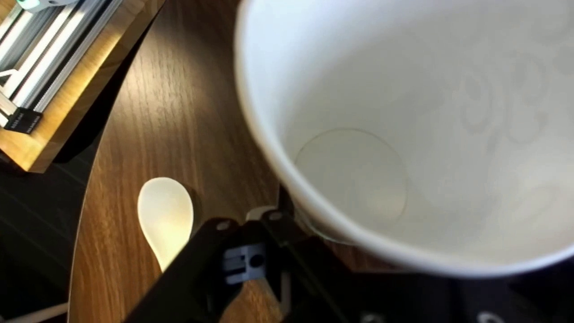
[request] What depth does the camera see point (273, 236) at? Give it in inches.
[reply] 4.3 inches
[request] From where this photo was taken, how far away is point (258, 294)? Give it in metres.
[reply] 0.198 metres
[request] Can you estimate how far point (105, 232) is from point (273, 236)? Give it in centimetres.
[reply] 16.7 centimetres
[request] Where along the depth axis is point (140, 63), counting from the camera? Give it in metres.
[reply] 0.234 metres
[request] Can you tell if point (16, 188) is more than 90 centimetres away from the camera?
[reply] Yes
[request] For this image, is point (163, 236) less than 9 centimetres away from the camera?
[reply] No
